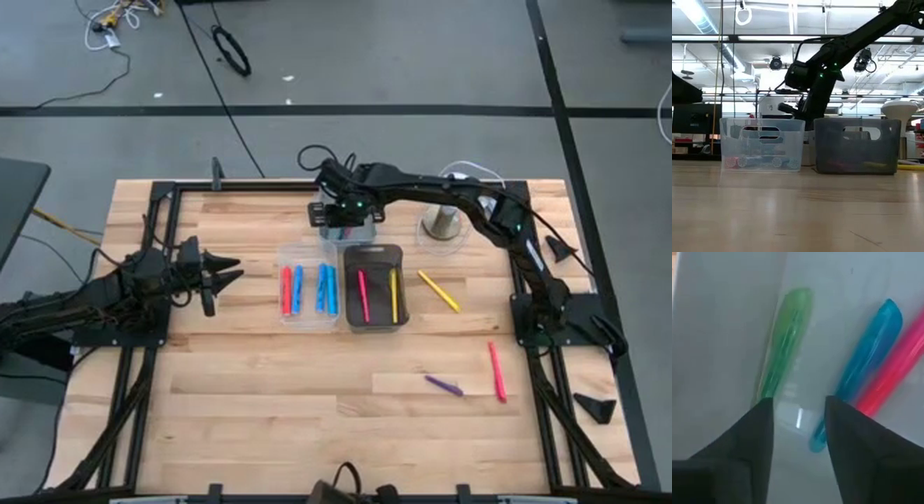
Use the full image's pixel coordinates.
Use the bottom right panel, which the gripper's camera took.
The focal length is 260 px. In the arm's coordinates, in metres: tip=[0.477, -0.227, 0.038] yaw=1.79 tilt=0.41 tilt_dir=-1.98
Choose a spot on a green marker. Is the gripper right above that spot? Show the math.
Green marker: pixel (782, 346)
Where the gripper would land: (818, 386)
Error right in the picture ≈ -0.022 m
Error up in the picture ≈ 0.024 m
Picture right, in the arm's axes = (cos(yaw), sin(yaw)) = (cos(1.79), sin(1.79)) = (-0.217, 0.976)
Picture up, in the arm's axes = (-sin(yaw), cos(yaw)) = (-0.976, -0.217)
Move = error right × picture right + error up × picture up = -0.022 × (-0.217, 0.976) + 0.024 × (-0.976, -0.217) = (-0.019, -0.027) m
New position = tip + move = (0.477, -0.227) + (-0.019, -0.027) = (0.458, -0.254) m
Distance to move = √((-0.019)² + (-0.027)²) = 0.033 m
Lined up (within 0.02 m)? 0.033 ≥ 0.02, so no
